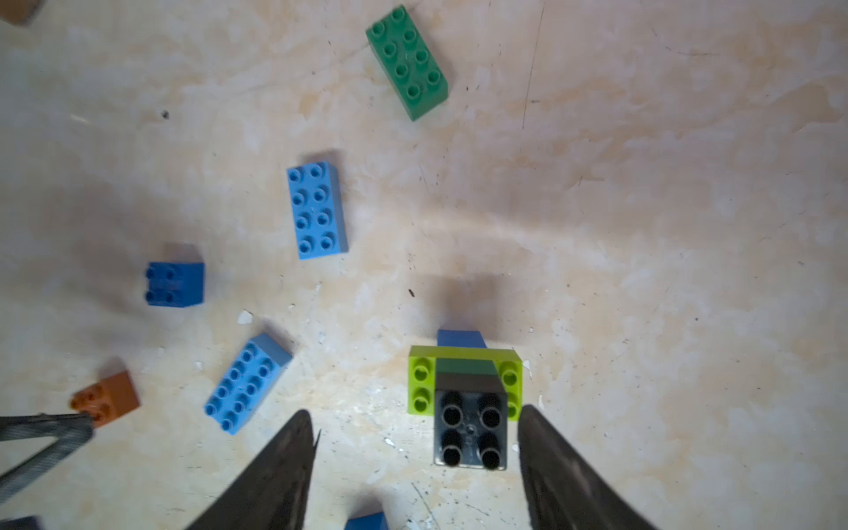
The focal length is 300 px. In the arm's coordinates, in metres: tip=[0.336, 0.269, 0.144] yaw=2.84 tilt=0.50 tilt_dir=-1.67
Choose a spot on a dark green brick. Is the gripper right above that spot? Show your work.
Dark green brick: at (402, 52)
Where the gripper would land: (430, 355)
Gap right in the image ~ -0.022 m
Gap up in the image ~ 0.186 m
Image right, in the arm's axes = (cos(yaw), sin(yaw)) = (cos(2.84), sin(2.84)) = (-0.955, 0.297)
Image up, in the arm's axes = (-sin(yaw), cos(yaw)) = (-0.297, -0.955)
Move = gap right * image right + gap up * image up = -0.022 * (-0.955, 0.297) + 0.186 * (-0.297, -0.955) = (-0.034, -0.184) m
New position = tip + move = (0.336, 0.269) + (-0.034, -0.184) = (0.302, 0.085) m
Distance to move = sqrt((-0.034)**2 + (-0.184)**2) = 0.187 m
Lined up (within 0.02 m)? 0.187 >= 0.02, so no
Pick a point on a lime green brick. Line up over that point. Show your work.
Lime green brick: at (425, 356)
Where the gripper would land: (430, 355)
Gap right in the image ~ -0.003 m
Gap up in the image ~ -0.001 m
Image right, in the arm's axes = (cos(yaw), sin(yaw)) = (cos(2.84), sin(2.84)) = (-0.955, 0.297)
Image up, in the arm's axes = (-sin(yaw), cos(yaw)) = (-0.297, -0.955)
Move = gap right * image right + gap up * image up = -0.003 * (-0.955, 0.297) + (-0.001) * (-0.297, -0.955) = (0.003, 0.000) m
New position = tip + move = (0.336, 0.269) + (0.003, 0.000) = (0.339, 0.269) m
Distance to move = sqrt(0.003**2 + 0.000**2) = 0.003 m
Lined up already (within 0.02 m)? 0.003 < 0.02, so yes
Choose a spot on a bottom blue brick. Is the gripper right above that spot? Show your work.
Bottom blue brick: at (263, 359)
Where the gripper would land: (430, 355)
Gap right in the image ~ -0.125 m
Gap up in the image ~ -0.018 m
Image right, in the arm's axes = (cos(yaw), sin(yaw)) = (cos(2.84), sin(2.84)) = (-0.955, 0.297)
Image up, in the arm's axes = (-sin(yaw), cos(yaw)) = (-0.297, -0.955)
Move = gap right * image right + gap up * image up = -0.125 * (-0.955, 0.297) + (-0.018) * (-0.297, -0.955) = (0.125, -0.020) m
New position = tip + move = (0.336, 0.269) + (0.125, -0.020) = (0.461, 0.249) m
Distance to move = sqrt(0.125**2 + (-0.020)**2) = 0.127 m
Lined up (within 0.02 m)? 0.127 >= 0.02, so no
